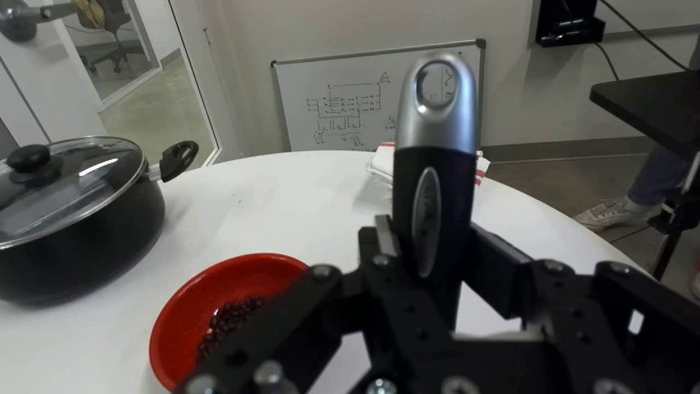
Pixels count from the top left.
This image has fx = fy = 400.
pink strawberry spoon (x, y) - Not in the image.
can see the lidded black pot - Yes.
